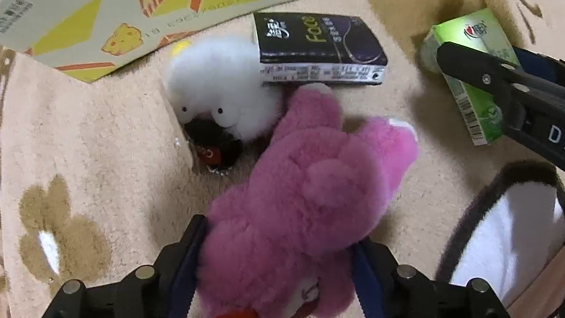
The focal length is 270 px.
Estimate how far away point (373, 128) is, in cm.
10.0
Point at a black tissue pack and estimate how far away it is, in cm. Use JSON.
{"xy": [317, 48], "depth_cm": 11.5}
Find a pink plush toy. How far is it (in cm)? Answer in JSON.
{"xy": [304, 211], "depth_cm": 8.3}
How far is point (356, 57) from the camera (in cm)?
11.7
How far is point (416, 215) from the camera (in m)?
0.137
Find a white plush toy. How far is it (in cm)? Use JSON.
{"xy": [222, 93], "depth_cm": 11.1}
